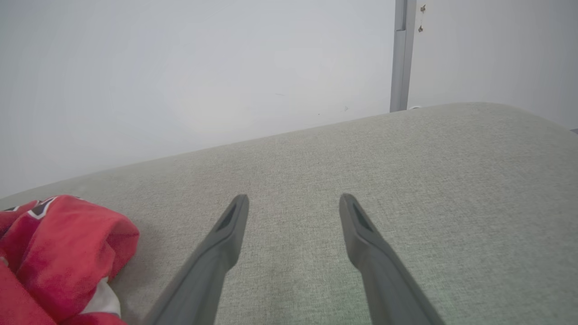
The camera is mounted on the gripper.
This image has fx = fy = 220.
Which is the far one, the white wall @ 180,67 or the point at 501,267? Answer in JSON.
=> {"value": "white wall @ 180,67"}
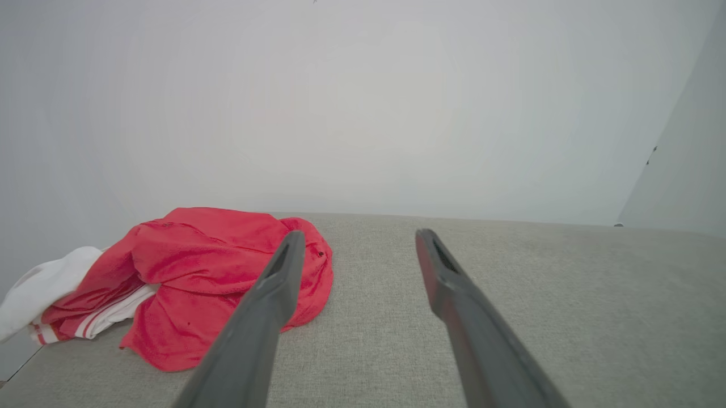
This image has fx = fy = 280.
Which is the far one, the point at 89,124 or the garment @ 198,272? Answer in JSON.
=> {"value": "point at 89,124"}
